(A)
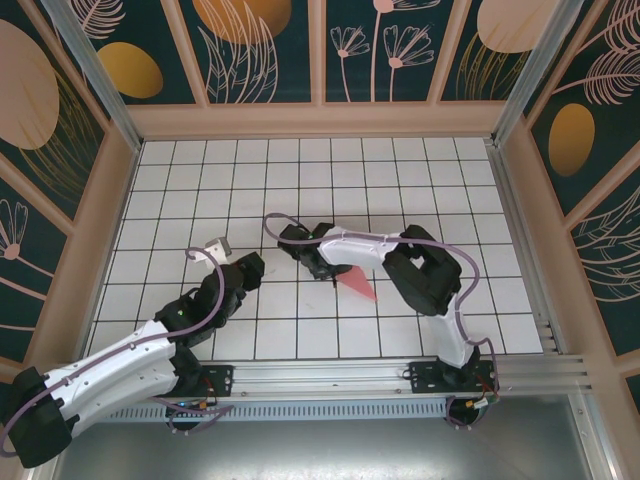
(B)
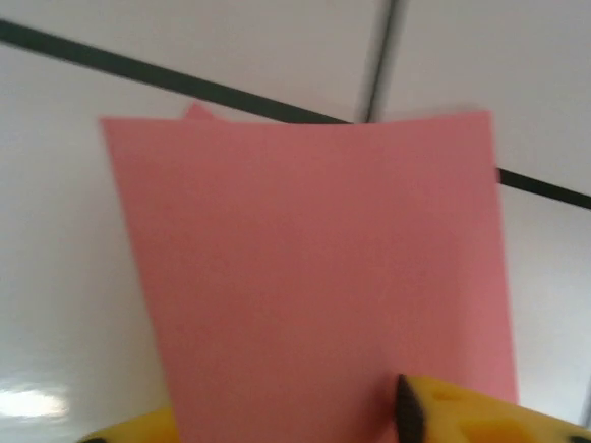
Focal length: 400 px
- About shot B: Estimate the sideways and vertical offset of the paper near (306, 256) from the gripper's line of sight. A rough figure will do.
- 1cm to the left and 3cm up
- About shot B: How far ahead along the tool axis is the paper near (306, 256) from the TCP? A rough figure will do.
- 1cm
